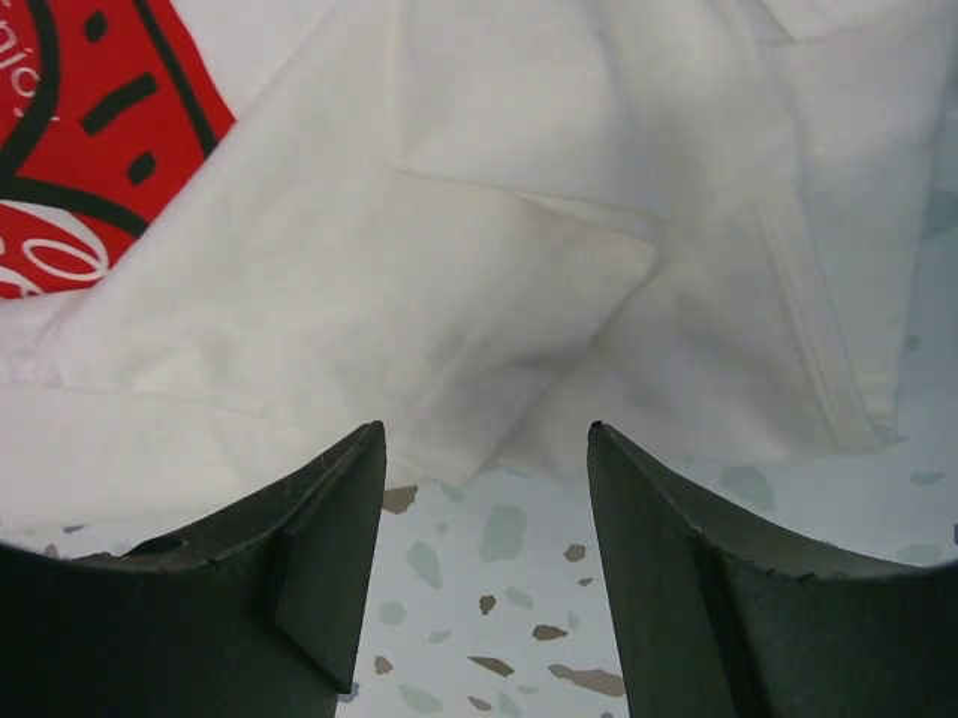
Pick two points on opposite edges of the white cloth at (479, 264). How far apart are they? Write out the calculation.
True size ~ 23.6 cm
Opposite edges: (120, 264), (912, 264)
Size in the image = 912 - 120 = 792 px
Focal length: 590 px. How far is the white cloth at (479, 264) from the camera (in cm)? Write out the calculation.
Depth = focal length * true size / size in the image = 590 * 23.6 / 792 = 17.6 cm
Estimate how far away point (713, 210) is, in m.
0.15
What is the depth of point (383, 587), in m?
0.23
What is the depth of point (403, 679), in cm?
24.9
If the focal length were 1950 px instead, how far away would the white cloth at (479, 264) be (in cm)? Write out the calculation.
Depth = focal length * true size / size in the image = 1950 * 23.6 / 792 = 58.1 cm
